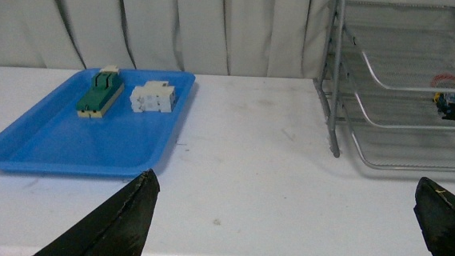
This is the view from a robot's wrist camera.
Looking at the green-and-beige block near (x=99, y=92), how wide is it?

That'd be about 5.9 centimetres.

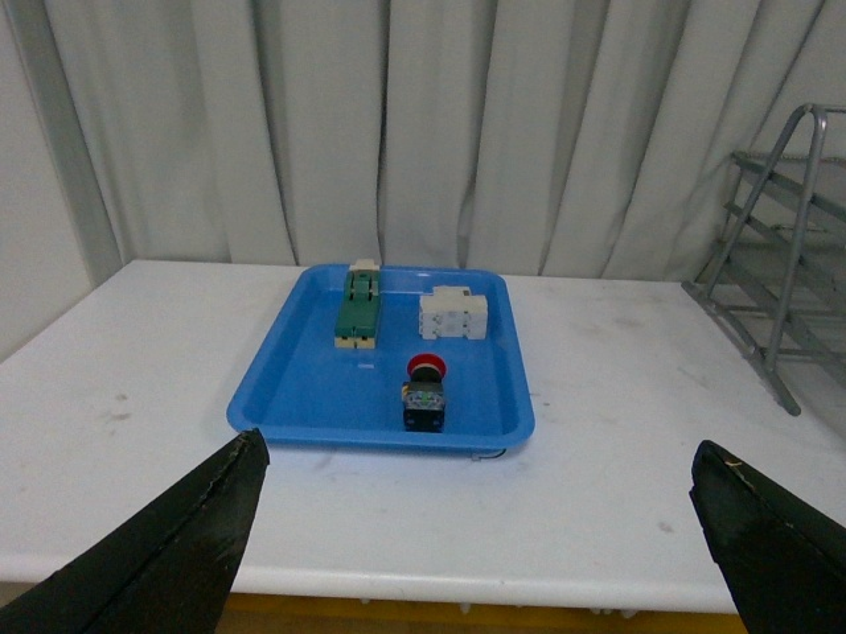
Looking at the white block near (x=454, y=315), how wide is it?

That'd be about 7.5 centimetres.

